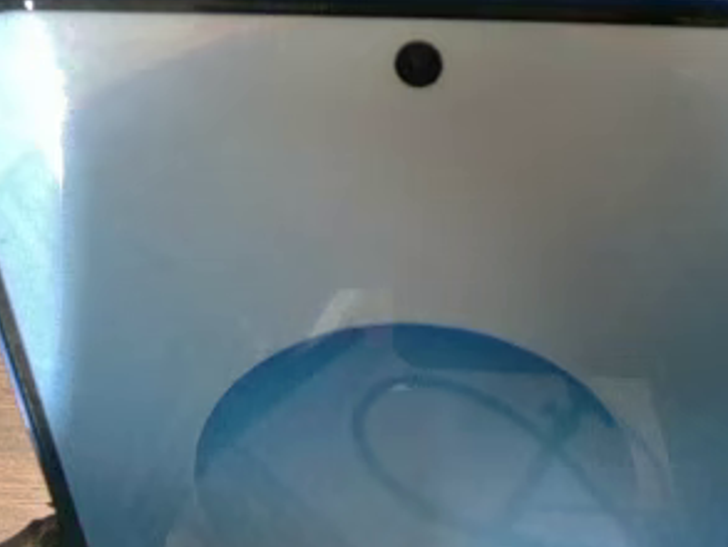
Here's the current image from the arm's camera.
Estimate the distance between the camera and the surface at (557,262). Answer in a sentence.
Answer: Its depth is about 0.067m.
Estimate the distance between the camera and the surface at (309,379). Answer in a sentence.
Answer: Its depth is about 0.075m.
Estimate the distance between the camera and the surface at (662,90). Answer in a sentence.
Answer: Its depth is about 0.060m.
